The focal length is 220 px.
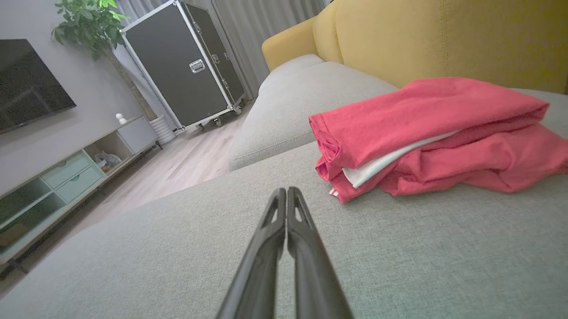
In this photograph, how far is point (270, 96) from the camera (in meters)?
1.040

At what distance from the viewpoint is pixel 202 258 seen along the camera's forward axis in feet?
0.810

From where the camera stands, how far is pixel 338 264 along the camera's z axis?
182 millimetres

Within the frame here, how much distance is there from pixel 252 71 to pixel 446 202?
3.645 meters

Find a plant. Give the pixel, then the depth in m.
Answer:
(88,22), 2.328 m

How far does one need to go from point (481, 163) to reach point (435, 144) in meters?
0.041

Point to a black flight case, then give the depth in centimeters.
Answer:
(187,70), 235.6 centimeters

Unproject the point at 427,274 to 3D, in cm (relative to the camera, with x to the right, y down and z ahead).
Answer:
(10.2, 7.0, 15.2)

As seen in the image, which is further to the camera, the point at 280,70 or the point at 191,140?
the point at 191,140

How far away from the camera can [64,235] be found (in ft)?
5.407

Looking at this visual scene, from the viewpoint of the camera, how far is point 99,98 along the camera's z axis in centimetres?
261.4

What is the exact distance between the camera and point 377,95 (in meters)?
0.579

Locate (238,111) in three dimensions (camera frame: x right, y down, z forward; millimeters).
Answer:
(-590, -832, 2774)

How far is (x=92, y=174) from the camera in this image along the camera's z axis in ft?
6.418

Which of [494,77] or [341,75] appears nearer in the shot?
[494,77]

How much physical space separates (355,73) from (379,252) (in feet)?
2.794

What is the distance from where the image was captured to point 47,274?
1.262 feet

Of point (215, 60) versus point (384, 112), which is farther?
point (215, 60)

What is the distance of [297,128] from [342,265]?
1.544 feet
